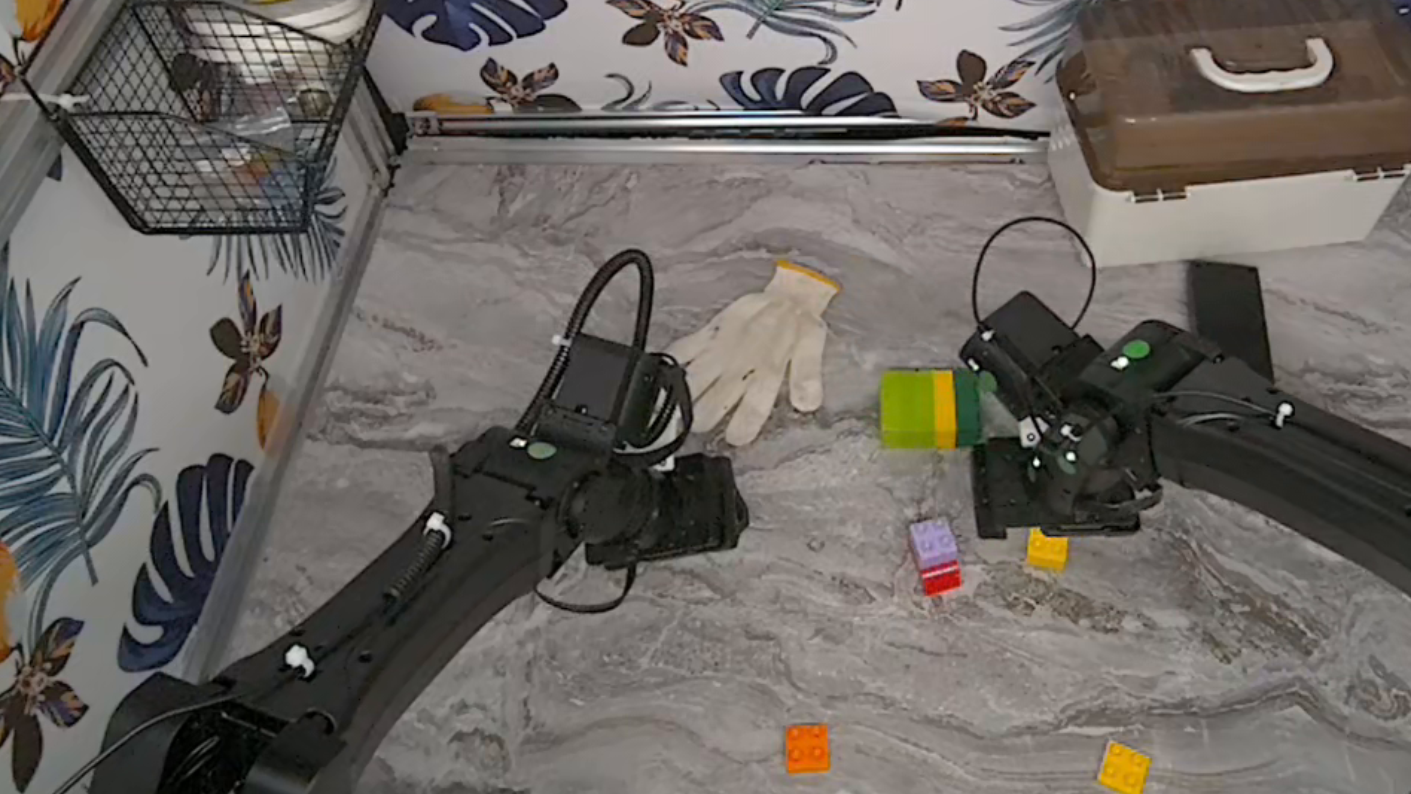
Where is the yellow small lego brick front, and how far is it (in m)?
(1124, 769), 0.828 m
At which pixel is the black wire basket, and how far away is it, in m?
(212, 45), 0.818 m
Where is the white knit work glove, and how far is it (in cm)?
(733, 368), 105.3 cm
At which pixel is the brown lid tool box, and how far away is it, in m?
(1181, 88), 1.014 m
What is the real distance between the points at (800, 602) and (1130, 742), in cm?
27.8
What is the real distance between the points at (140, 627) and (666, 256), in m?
0.55
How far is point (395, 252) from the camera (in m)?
1.16
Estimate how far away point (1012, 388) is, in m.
0.70
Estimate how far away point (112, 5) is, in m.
0.78
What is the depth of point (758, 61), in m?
1.24
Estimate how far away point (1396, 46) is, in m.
1.12
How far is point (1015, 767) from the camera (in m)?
0.84
